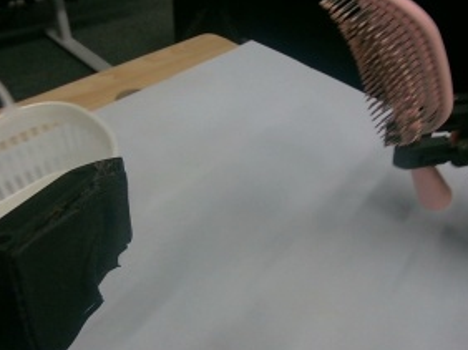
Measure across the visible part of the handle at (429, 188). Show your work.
Real size: about 2.5 cm
Opposite edges: (417, 192), (446, 183)
Size in pixels = sqrt((446 - 417)^2 + (192 - 183)^2) = 30 px
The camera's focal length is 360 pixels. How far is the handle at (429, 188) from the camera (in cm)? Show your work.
Depth = focal length * real size / size in pixels = 360 * 2.5 / 30 = 30.0 cm
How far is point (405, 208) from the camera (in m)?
0.40
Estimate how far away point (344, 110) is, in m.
0.53
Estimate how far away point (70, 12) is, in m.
1.99
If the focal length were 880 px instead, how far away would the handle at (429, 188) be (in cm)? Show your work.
Depth = focal length * real size / size in pixels = 880 * 2.5 / 30 = 73.3 cm
